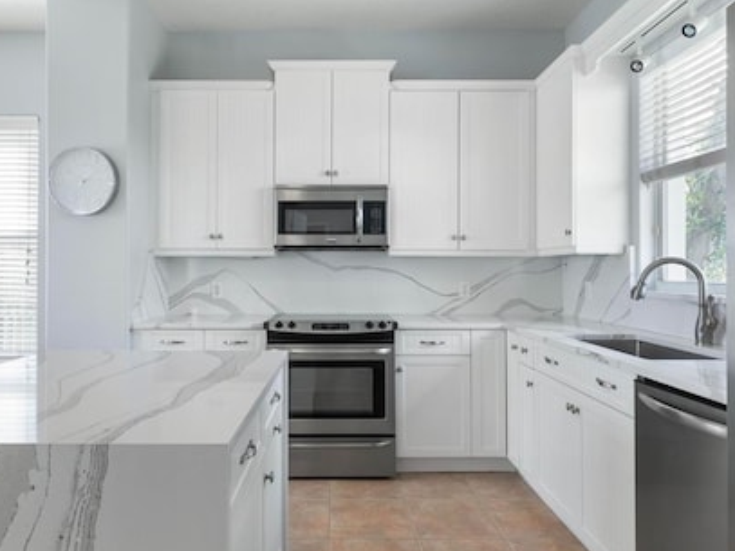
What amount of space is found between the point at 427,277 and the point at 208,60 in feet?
7.00

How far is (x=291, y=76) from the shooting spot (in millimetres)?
3700

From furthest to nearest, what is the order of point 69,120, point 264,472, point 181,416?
point 69,120 > point 264,472 > point 181,416

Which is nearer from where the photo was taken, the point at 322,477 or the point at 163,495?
the point at 163,495

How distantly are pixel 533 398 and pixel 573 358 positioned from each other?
58 cm

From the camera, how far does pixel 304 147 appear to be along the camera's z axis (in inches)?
147

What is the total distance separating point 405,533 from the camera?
2.81 m

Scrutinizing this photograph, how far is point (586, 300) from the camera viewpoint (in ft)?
12.5

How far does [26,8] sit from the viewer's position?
11.8 feet

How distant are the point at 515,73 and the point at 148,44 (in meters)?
2.45

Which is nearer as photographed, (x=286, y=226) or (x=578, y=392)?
(x=578, y=392)

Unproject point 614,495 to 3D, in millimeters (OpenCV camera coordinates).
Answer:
(892, 800, 2276)

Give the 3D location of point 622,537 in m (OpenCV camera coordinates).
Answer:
(0.90, 0.93, 2.23)

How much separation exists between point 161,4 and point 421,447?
3123mm

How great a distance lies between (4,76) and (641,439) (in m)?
4.40

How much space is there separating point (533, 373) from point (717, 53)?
164 cm

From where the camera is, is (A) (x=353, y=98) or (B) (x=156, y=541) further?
(A) (x=353, y=98)

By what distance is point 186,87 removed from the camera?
145 inches

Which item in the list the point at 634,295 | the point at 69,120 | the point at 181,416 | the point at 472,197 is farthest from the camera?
the point at 472,197

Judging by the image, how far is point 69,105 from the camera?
10.6 ft

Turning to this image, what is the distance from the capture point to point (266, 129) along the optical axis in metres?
3.72

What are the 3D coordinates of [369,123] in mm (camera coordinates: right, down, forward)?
(5, -956, 3765)

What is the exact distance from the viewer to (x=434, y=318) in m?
3.87
